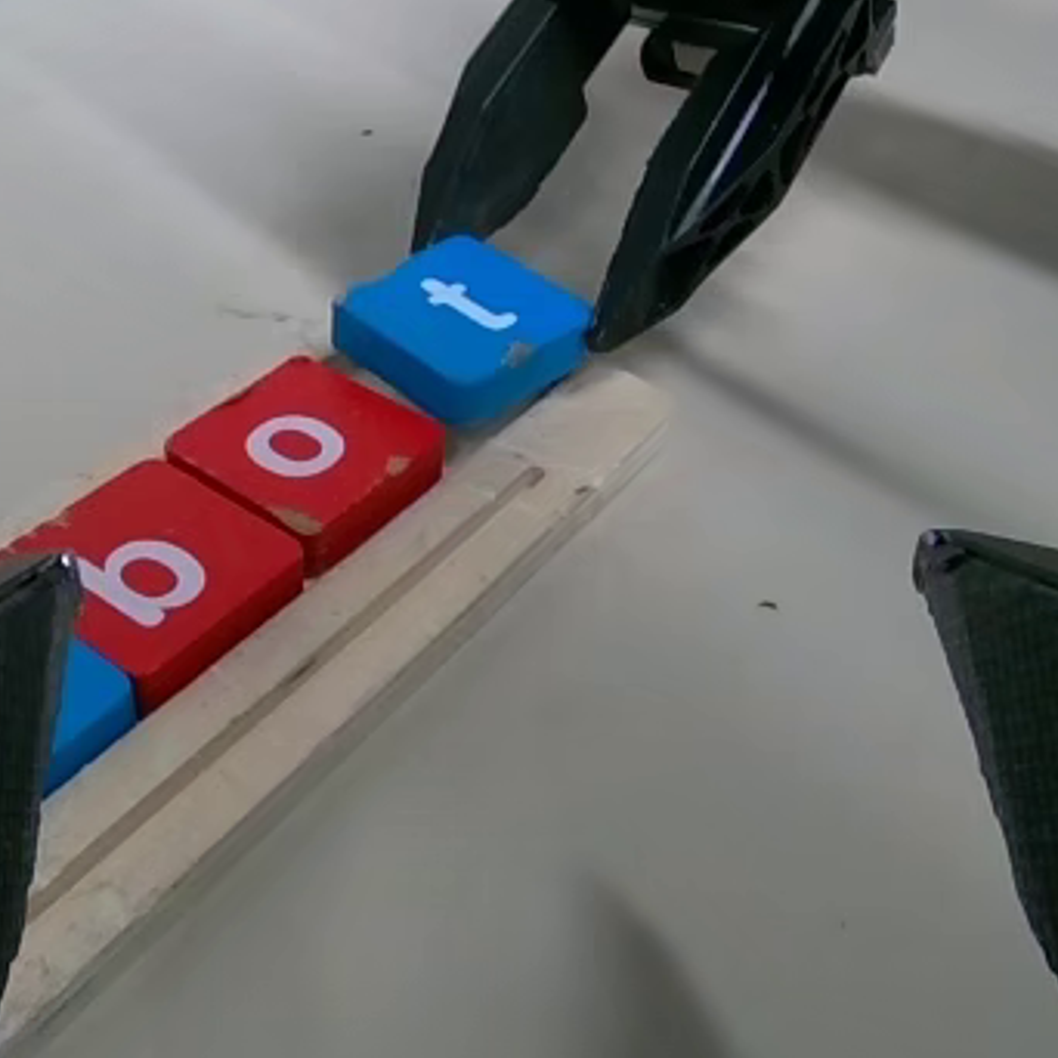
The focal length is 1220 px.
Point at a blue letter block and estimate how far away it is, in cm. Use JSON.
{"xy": [468, 332], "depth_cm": 18.7}
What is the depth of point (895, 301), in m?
0.24
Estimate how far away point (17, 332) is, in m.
0.21
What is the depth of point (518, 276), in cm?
19.8
